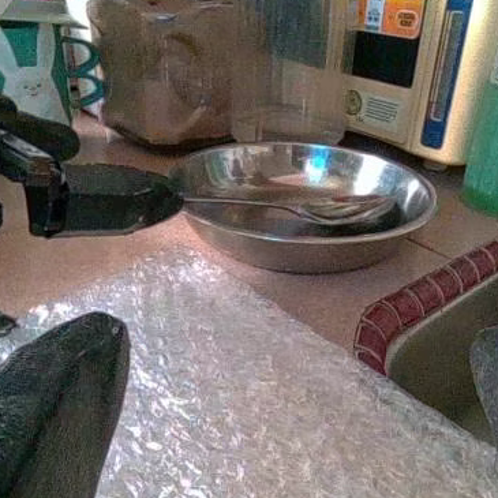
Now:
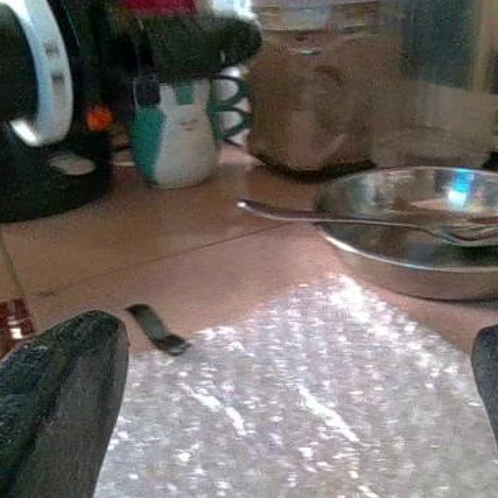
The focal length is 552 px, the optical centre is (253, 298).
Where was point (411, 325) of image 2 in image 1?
[256, 297]
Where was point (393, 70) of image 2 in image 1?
[250, 43]
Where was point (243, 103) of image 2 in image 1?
[96, 69]
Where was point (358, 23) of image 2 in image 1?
out of view
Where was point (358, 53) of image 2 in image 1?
[213, 24]
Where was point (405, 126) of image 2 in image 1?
[263, 101]
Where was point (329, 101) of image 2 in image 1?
[185, 72]
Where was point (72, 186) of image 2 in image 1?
out of view
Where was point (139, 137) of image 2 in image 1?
out of view
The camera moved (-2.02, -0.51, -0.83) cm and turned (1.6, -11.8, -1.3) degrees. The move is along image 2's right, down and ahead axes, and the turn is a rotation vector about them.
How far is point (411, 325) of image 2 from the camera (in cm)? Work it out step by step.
Match in image 1: (256, 297)
Lens distortion: small
Without the rotation = (256, 297) rotated by (-1.6, 11.8, 1.3) degrees = (371, 314)
Disparity in x = 371 - 411 = -40 px
Pixels from centre = 371 - 253 = 118 px
Depth = (focal length * move right - pixels from centre * move ahead) / disparity = (552 * (-2.02) - 118 * (-0.83)) / (-40) = (-1115.04 - (-97.94)) / (-40) = -1017.1 / (-40) = 25.4 cm
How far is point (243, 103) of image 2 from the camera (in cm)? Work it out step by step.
Match in image 1: (96, 69)
Lens distortion: small
Without the rotation = (96, 69) rotated by (-1.6, 11.8, 1.3) degrees = (219, 92)
Disparity in x = 219 - 243 = -24 px
Pixels from centre = 219 - 253 = -34 px
Depth = (focal length * move right - pixels from centre * move ahead) / disparity = (552 * (-2.02) - (-34) * (-0.83)) / (-24) = (-1115.04 - 28.22) / (-24) = -1143.26 / (-24) = 47.6 cm
